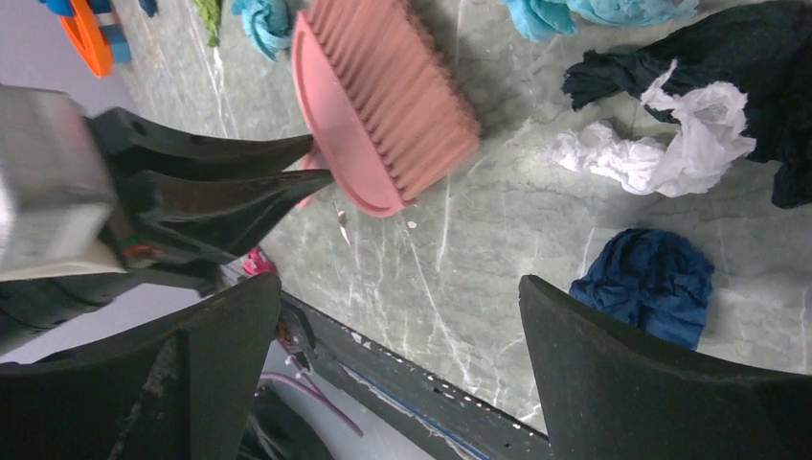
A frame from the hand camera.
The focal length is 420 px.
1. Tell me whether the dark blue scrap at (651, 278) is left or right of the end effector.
Right
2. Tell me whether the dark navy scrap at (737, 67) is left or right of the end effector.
Right
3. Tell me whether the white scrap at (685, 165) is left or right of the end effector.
Right
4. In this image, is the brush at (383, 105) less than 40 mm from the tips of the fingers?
Nope
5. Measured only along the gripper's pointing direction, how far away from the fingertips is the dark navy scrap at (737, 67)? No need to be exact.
0.01 m
